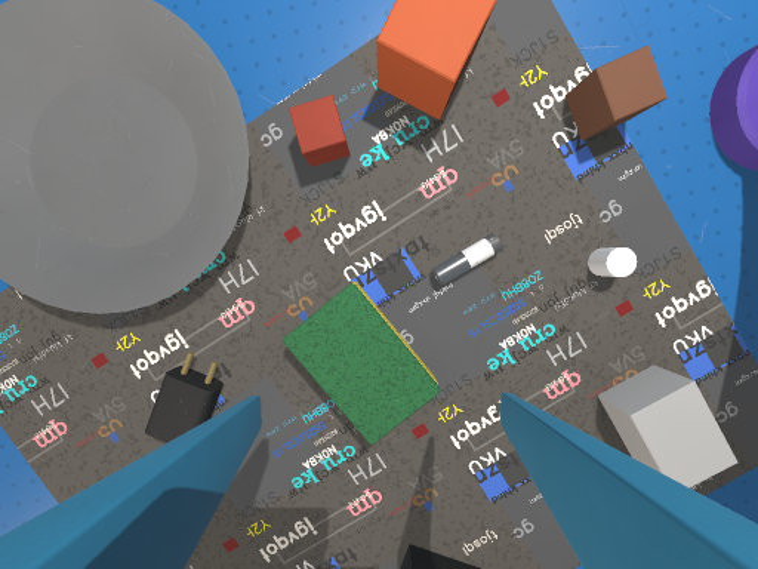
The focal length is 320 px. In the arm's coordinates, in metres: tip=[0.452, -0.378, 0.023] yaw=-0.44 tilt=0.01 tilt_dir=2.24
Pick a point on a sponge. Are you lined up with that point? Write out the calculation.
Sponge: at (363, 363)
Where the gripper would land: (381, 358)
Gap right in the image: about -0.013 m
Gap up in the image: about -0.004 m
Image right, in the arm's axes = (cos(yaw), sin(yaw)) = (cos(-0.44), sin(-0.44)) = (0.905, -0.426)
Image up, in the arm's axes = (-sin(yaw), cos(yaw)) = (0.426, 0.905)
Move = gap right * image right + gap up * image up = -0.013 * (0.905, -0.426) + (-0.004) * (0.426, 0.905) = (-0.013, 0.002) m
Goal = tip + move = (0.452, -0.378) + (-0.013, 0.002) = (0.439, -0.376) m
Length of the move = sqrt((-0.013)^2 + 0.002^2) = 0.013 m
Lined up (within 0.02 m)? 0.013 < 0.02, so yes
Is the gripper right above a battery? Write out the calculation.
Battery: at (467, 258)
Where the gripper would land: (381, 358)
Gap right in the image: about 0.062 m
Gap up in the image: about 0.069 m
Image right, in the arm's axes = (cos(yaw), sin(yaw)) = (cos(-0.44), sin(-0.44)) = (0.905, -0.426)
Image up, in the arm's axes = (-sin(yaw), cos(yaw)) = (0.426, 0.905)
Move = gap right * image right + gap up * image up = 0.062 * (0.905, -0.426) + 0.069 * (0.426, 0.905) = (0.086, 0.036) m
Goal = tip + move = (0.452, -0.378) + (0.086, 0.036) = (0.538, -0.342) m
Length of the move = sqrt(0.086^2 + 0.036^2) = 0.093 m
Lined up (within 0.02 m)? 0.093 >= 0.02, so no
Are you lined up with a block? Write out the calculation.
Block: at (428, 49)
Where the gripper would land: (381, 358)
Gap right in the image: about 0.029 m
Gap up in the image: about 0.186 m
Image right, in the arm's axes = (cos(yaw), sin(yaw)) = (cos(-0.44), sin(-0.44)) = (0.905, -0.426)
Image up, in the arm's axes = (-sin(yaw), cos(yaw)) = (0.426, 0.905)
Move = gap right * image right + gap up * image up = 0.029 * (0.905, -0.426) + 0.186 * (0.426, 0.905) = (0.105, 0.156) m
Goal = tip + move = (0.452, -0.378) + (0.105, 0.156) = (0.557, -0.222) m
Length of the move = sqrt(0.105^2 + 0.156^2) = 0.188 m
Lined up (within 0.02 m)? 0.188 >= 0.02, so no
